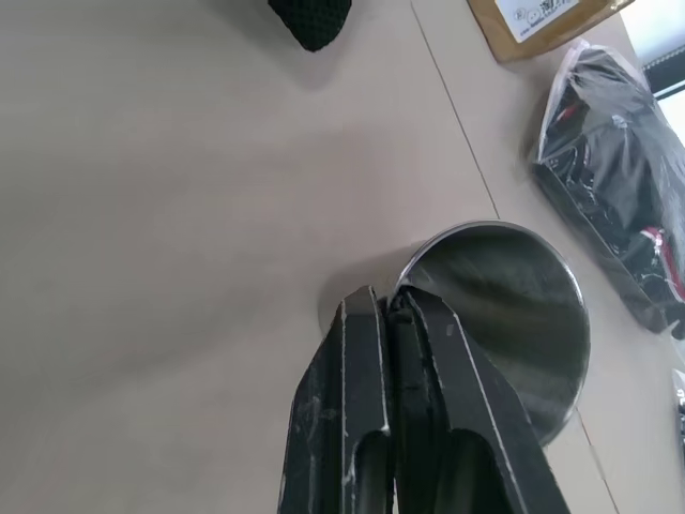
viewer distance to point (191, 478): 5 inches
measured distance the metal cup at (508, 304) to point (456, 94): 7 inches
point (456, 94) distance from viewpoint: 10 inches
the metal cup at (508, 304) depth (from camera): 5 inches
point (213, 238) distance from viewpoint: 6 inches
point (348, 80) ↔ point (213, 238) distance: 4 inches
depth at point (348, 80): 8 inches
